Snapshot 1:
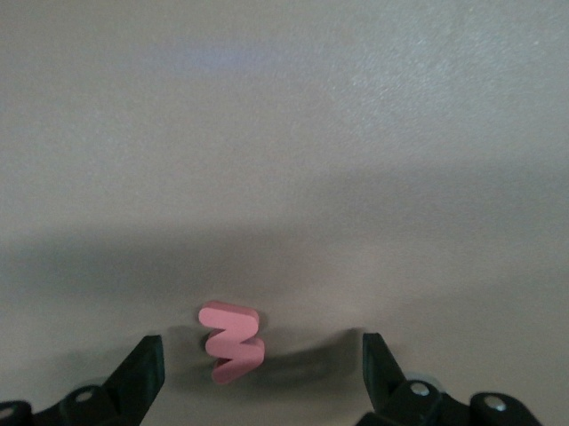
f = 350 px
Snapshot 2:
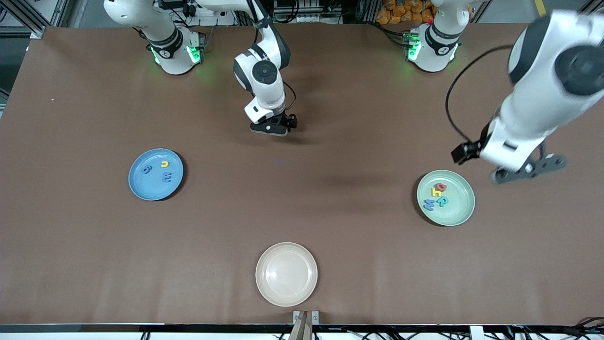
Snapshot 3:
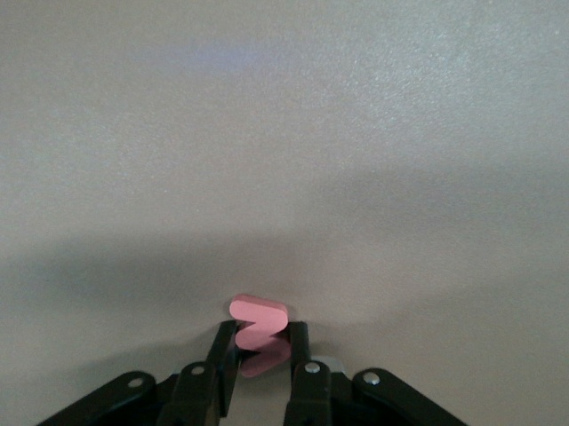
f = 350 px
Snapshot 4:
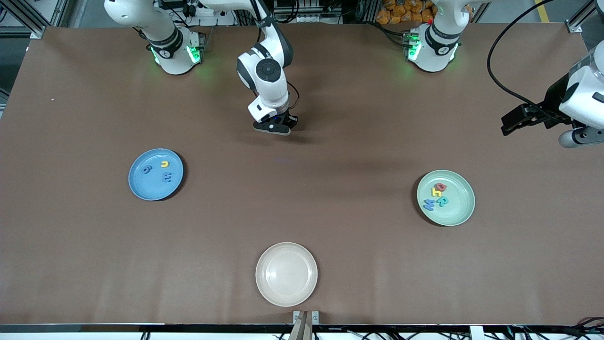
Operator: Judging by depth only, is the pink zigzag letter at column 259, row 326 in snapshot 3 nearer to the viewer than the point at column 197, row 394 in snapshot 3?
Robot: No.
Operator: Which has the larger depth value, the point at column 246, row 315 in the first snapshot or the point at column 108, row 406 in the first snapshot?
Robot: The point at column 246, row 315 in the first snapshot.
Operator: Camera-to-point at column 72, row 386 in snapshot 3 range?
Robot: Roughly 6.4 inches.
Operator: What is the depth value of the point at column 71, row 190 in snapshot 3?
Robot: Roughly 5.9 inches.
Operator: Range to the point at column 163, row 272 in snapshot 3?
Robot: Roughly 6.1 inches.
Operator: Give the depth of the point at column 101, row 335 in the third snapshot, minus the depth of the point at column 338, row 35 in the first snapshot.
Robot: 0.8 inches.
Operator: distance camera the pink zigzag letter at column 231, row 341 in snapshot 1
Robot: Roughly 5.8 inches.
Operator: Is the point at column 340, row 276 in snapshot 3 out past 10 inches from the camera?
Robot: No.
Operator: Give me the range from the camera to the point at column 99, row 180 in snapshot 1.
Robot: Roughly 5.7 inches.
